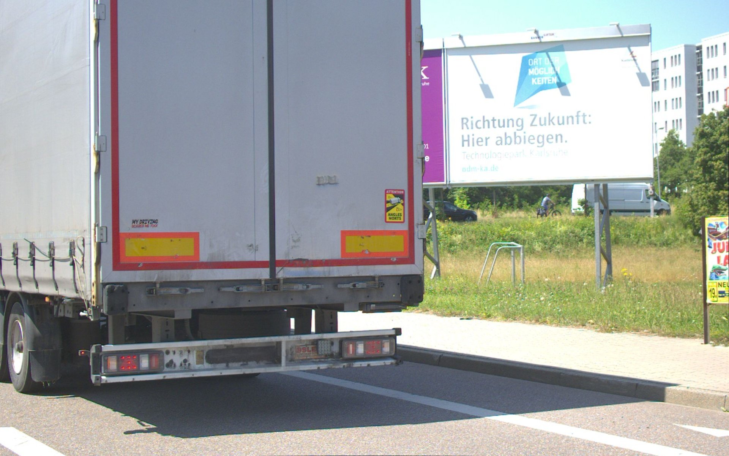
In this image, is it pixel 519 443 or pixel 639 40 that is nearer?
pixel 519 443

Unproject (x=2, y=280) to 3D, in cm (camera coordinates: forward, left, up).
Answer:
(1118, 309, -48)

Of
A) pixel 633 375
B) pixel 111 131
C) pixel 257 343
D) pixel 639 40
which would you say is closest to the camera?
pixel 111 131

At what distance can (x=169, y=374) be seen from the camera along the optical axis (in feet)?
28.4

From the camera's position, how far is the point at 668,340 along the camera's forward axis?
45.2ft

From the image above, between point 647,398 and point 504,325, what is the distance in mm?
5615

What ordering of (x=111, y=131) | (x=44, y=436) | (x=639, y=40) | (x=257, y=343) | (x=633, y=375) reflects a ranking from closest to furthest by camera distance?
1. (x=111, y=131)
2. (x=44, y=436)
3. (x=257, y=343)
4. (x=633, y=375)
5. (x=639, y=40)

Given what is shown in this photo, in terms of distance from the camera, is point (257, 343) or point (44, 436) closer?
point (44, 436)

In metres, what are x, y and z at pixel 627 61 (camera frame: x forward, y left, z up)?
(34.02, -6.93, 4.20)

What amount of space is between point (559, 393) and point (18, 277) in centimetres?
466

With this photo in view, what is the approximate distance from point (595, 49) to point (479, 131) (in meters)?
3.81

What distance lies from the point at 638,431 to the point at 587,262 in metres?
52.9

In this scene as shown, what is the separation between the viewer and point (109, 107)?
8.45 metres

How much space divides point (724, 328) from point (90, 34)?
7779mm

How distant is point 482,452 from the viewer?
8.72 meters

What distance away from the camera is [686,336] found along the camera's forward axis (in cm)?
1367

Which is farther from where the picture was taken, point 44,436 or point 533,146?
point 533,146

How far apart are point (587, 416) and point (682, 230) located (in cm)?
7114

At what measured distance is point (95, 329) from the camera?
11.4 m

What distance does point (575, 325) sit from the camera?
606 inches

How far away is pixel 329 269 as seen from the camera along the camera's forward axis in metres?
8.97

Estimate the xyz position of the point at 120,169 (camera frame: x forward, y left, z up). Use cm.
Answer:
(834, 155, 34)

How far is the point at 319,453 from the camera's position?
8.35 m
